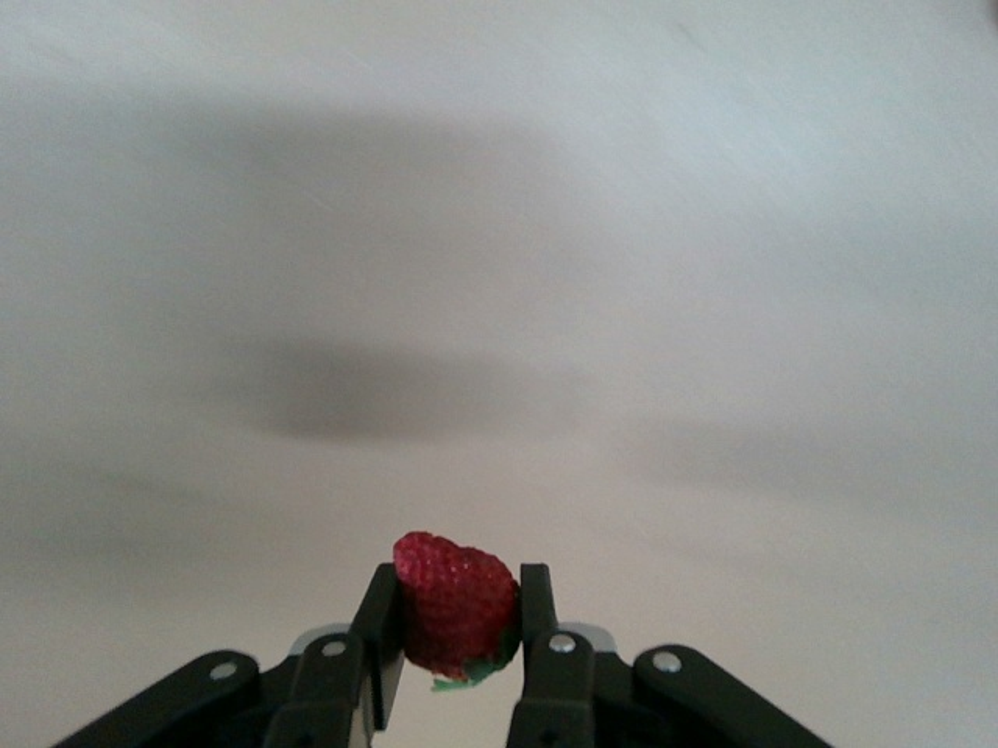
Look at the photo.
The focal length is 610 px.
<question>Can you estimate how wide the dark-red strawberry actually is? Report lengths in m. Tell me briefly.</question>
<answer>The dark-red strawberry has a width of 0.028 m.</answer>
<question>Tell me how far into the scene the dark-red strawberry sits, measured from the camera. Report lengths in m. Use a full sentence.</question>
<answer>By my estimate, the dark-red strawberry is 0.138 m from the camera.</answer>
